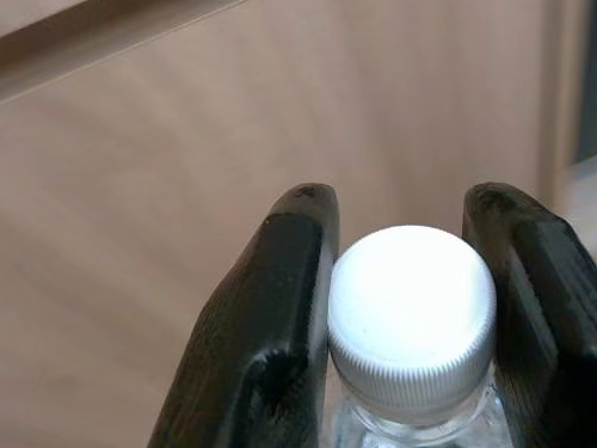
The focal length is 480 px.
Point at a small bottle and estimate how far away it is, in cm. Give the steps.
Pixel: (413, 300)
Opposite edges: (330, 341), (492, 338)
Apparent span = √((492 − 330)² + (341 − 338)²) = 162 px
True span ≈ 2.5 cm
Distance = focal length × true span ÷ apparent span = 480 × 2.5 ÷ 162 = 7.4 cm
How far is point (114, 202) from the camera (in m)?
0.232
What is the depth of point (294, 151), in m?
0.250
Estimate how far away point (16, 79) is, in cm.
17.7
